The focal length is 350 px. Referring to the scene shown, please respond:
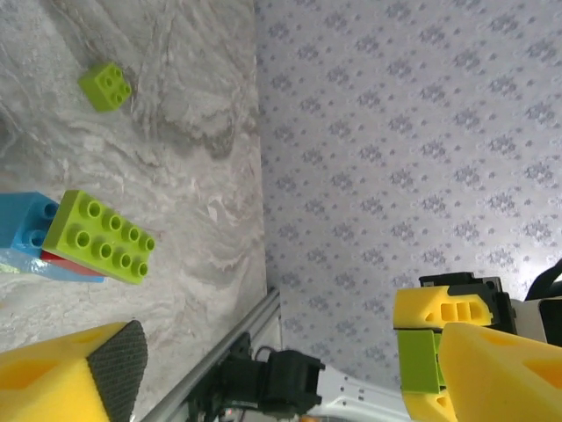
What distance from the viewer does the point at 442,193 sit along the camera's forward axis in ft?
2.39

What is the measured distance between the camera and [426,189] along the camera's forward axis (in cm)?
73.6

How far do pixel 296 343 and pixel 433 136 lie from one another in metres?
0.58

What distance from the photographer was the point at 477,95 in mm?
688

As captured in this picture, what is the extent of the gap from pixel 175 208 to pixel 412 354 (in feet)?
1.08

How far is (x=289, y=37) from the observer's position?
0.77 metres

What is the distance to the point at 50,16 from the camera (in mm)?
269

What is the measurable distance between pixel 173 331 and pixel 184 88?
0.31m

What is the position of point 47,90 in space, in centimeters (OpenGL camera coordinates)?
(-18.5, 9.4, -26.5)

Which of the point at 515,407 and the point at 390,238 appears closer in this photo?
the point at 515,407

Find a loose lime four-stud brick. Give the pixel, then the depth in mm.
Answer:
(105, 85), 292 mm

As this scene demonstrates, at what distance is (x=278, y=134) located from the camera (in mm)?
803

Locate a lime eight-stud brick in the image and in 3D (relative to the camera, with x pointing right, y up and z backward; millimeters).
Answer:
(98, 237), at (-98, -14, -180)

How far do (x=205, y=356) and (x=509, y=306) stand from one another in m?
0.40

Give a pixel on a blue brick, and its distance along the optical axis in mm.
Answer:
(25, 224), 171 mm

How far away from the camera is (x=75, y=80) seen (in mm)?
290

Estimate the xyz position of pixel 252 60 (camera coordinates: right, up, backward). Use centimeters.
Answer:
(-6.7, 30.8, -70.0)

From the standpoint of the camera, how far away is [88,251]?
0.570ft

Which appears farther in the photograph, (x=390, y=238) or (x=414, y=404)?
(x=390, y=238)
